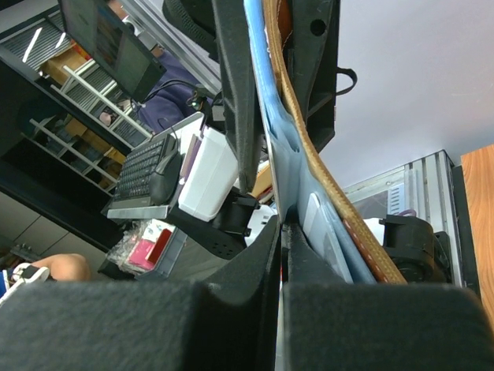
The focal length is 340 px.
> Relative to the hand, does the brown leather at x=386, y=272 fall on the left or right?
Right.
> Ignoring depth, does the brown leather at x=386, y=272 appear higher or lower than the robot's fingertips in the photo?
Lower.
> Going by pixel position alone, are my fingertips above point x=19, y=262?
Yes.
